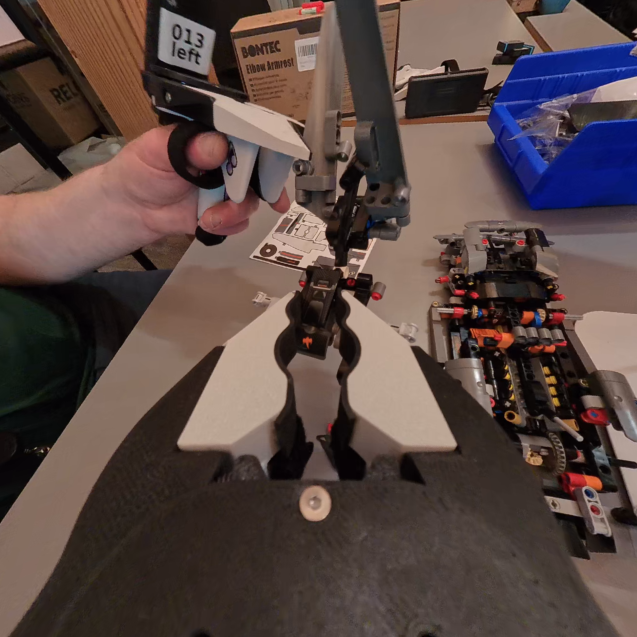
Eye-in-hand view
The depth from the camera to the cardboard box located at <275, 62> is 0.478m.
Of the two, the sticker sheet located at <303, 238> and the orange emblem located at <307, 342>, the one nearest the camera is the orange emblem.
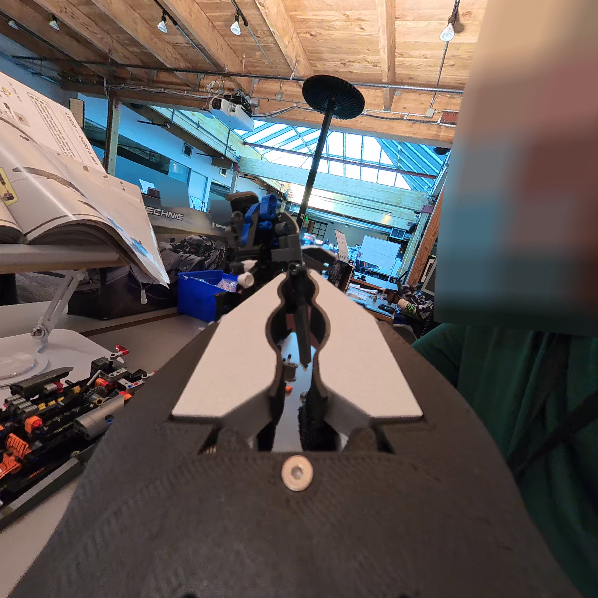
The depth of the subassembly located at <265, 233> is 0.154m.
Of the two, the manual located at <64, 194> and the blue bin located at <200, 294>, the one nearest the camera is the manual.
